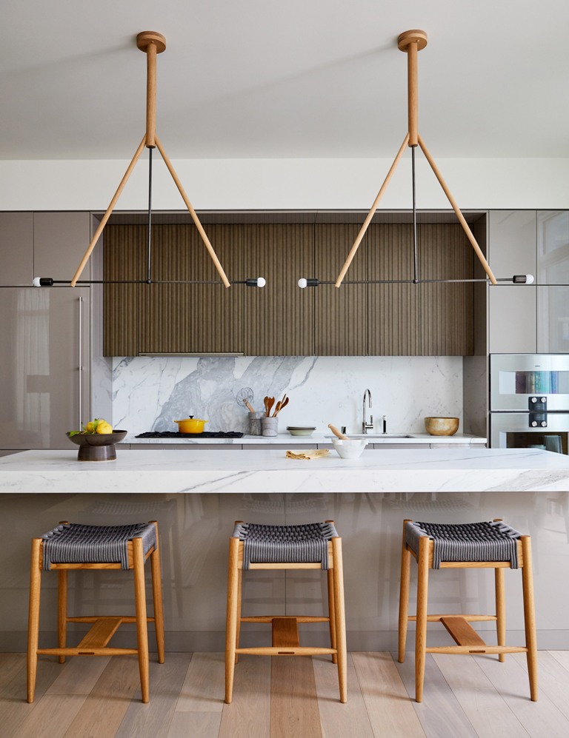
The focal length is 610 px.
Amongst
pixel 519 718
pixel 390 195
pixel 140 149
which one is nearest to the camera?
pixel 519 718

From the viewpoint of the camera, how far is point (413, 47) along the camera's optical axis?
109 inches

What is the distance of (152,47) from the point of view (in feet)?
9.11

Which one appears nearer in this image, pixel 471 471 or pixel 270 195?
pixel 471 471

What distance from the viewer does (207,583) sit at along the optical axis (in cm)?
273

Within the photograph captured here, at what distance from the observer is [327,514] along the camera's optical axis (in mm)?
2723

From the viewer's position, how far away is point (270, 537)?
7.79 feet

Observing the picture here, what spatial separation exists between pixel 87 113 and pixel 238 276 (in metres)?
1.52

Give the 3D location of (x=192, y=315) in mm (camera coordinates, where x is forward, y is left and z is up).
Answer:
(4605, 694, 401)

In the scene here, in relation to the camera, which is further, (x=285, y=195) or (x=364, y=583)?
(x=285, y=195)

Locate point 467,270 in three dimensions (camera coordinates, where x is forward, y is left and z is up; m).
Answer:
(4.61, -1.38, 0.74)

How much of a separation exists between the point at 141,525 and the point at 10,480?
0.55 metres

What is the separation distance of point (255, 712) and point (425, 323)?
10.0 feet

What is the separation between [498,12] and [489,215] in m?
1.80

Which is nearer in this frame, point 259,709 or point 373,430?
point 259,709

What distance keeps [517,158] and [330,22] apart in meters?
2.16

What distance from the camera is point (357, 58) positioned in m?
2.98

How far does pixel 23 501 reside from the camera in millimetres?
2713

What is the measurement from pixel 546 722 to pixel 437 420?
2553mm

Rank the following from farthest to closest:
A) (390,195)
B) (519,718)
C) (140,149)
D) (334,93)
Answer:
(390,195) → (334,93) → (140,149) → (519,718)

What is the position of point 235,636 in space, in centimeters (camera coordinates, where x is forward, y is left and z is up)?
(236, 19, -103)

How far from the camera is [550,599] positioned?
2.72 meters

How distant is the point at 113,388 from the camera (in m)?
4.94
